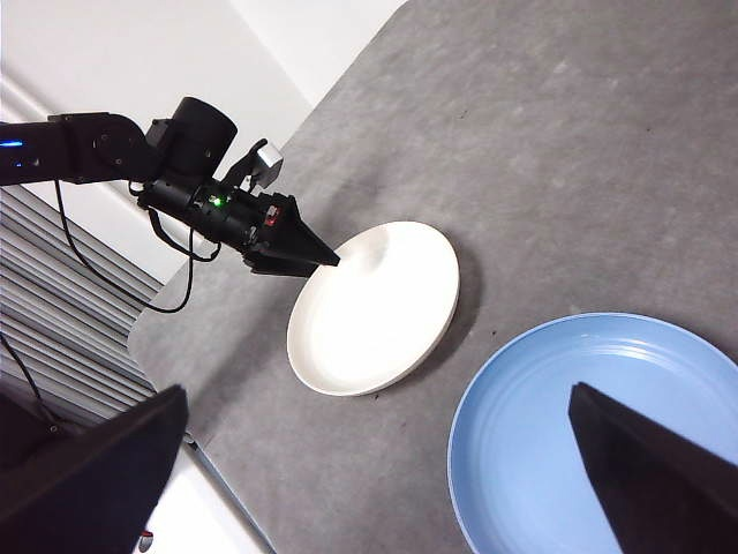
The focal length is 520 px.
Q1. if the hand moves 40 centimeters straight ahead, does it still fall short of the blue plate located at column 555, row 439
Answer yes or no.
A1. no

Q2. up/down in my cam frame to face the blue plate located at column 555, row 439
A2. It has to go down to point at the blue plate located at column 555, row 439.

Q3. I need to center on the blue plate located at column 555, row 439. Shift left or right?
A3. Right, as far as I can tell.

